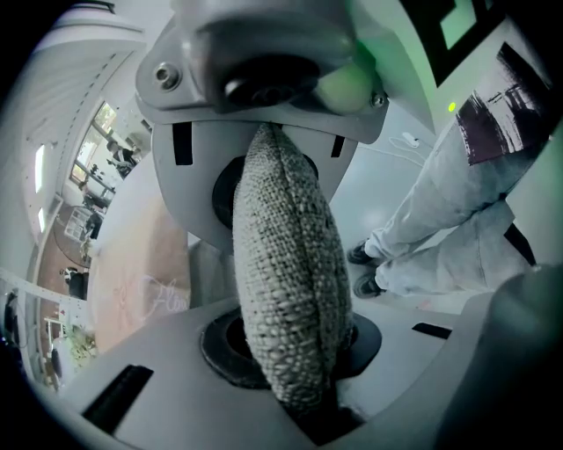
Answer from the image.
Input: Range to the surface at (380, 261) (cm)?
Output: 85.5
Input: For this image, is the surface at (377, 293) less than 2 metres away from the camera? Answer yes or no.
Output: Yes
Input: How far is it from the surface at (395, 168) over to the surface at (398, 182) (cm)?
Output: 15.9
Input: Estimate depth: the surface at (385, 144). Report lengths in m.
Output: 1.101
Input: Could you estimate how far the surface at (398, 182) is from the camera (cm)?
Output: 96.2
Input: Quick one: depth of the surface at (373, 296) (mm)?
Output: 737
